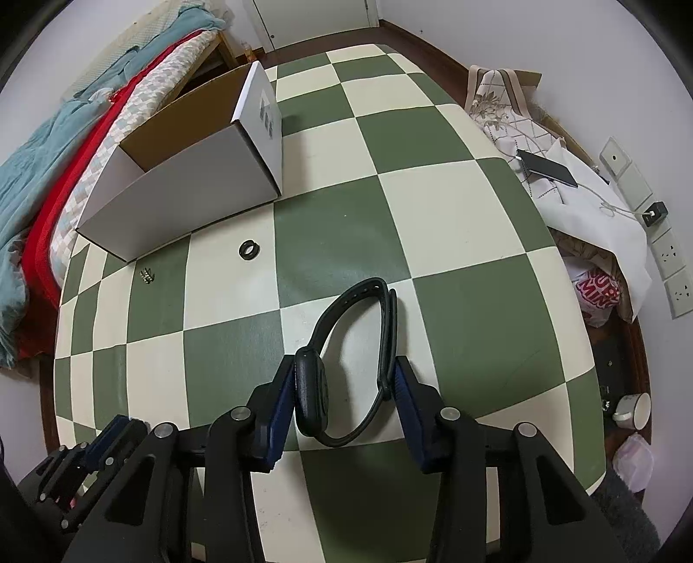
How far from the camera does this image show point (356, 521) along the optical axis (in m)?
0.101

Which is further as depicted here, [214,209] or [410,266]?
[214,209]

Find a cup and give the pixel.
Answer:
(633, 410)

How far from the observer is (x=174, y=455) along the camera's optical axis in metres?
0.054

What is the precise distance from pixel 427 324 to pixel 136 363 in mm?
207

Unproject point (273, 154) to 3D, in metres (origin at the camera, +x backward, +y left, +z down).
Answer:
(-0.163, 0.050, -0.098)

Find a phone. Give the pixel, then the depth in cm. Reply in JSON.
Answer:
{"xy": [548, 169], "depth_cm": 39.5}

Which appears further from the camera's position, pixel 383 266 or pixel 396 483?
pixel 383 266

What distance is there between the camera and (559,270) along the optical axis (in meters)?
0.122

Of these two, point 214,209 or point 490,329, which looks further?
point 214,209

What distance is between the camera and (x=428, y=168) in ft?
0.527

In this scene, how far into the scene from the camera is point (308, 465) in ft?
0.380

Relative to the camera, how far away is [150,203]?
14.1 cm

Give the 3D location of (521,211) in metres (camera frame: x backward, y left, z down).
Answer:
(-0.139, -0.114, -0.053)

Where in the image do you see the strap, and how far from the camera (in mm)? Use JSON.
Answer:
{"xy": [386, 329], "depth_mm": 125}

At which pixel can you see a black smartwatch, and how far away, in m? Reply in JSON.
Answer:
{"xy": [313, 392], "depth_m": 0.098}

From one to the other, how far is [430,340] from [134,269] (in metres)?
0.245

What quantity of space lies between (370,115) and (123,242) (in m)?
0.237

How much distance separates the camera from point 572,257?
391 mm

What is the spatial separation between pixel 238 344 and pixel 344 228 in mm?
92

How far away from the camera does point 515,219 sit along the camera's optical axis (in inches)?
5.42
